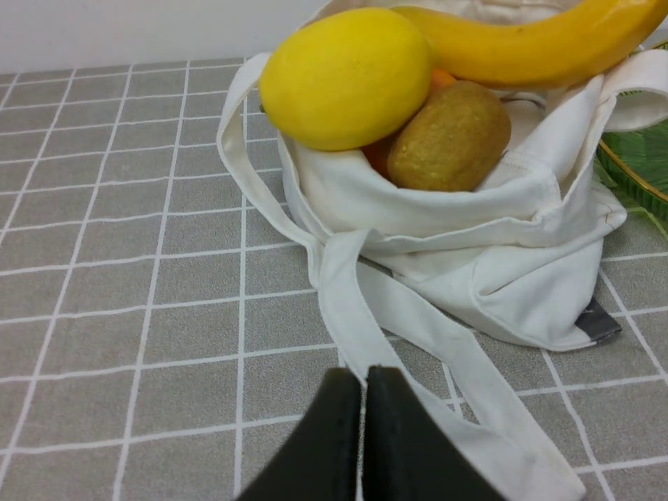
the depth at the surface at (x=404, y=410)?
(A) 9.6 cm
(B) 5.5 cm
(A) 9.6 cm

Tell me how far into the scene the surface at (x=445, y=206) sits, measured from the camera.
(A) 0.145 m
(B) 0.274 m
(B) 0.274 m

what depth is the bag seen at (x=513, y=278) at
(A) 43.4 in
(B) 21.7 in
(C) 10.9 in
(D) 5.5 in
(C) 10.9 in

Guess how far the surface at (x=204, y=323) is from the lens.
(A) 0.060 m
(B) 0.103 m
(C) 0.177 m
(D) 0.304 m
(D) 0.304 m

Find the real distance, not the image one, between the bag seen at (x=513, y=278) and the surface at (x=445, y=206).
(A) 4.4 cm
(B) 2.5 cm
(A) 4.4 cm

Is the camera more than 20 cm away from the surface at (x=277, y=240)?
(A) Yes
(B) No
(A) Yes

